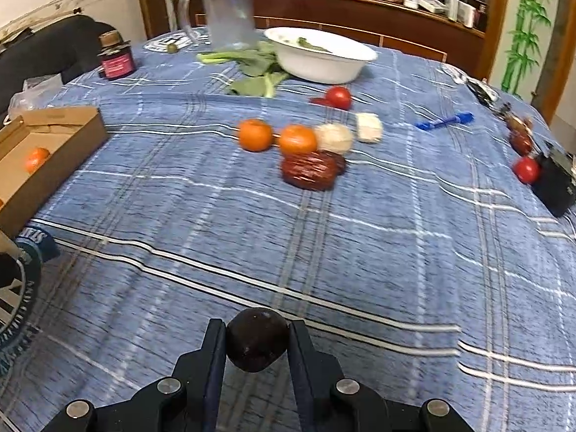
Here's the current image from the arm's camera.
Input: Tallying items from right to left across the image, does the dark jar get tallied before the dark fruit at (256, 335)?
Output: No.
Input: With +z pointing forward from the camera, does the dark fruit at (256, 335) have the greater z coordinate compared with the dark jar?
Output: No.
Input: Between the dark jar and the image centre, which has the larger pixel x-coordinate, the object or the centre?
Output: The centre.
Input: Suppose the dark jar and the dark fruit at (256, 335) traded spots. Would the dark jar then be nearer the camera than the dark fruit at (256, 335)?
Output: Yes.
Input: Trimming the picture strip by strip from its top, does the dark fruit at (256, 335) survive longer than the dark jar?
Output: Yes.
